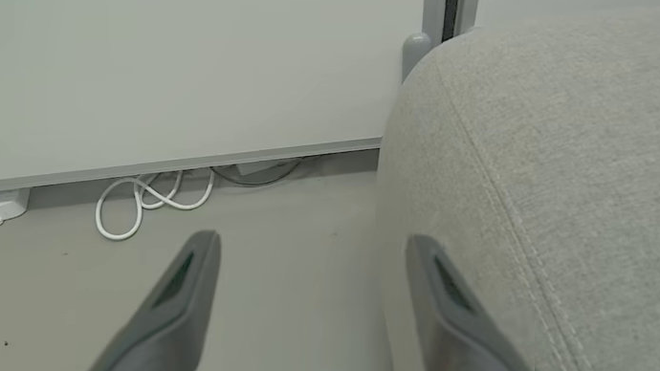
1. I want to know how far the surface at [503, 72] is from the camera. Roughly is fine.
The surface at [503, 72] sits about 31 cm away.
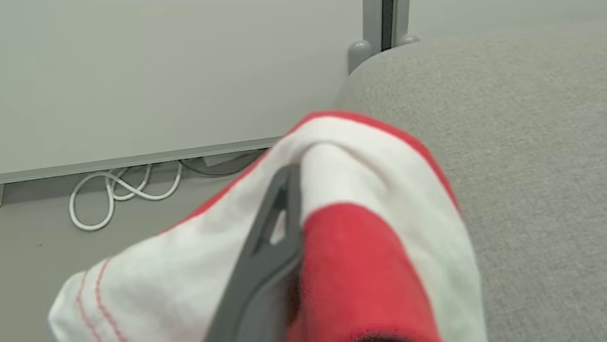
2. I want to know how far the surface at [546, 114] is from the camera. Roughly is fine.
The surface at [546, 114] sits about 34 cm away.
